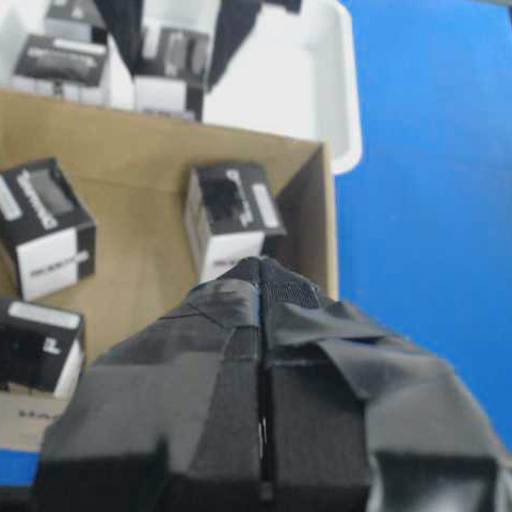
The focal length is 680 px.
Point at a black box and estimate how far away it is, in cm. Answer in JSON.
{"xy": [43, 226], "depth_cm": 37.2}
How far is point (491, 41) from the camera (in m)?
0.65
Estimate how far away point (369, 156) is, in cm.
51.9
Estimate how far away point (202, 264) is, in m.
0.41
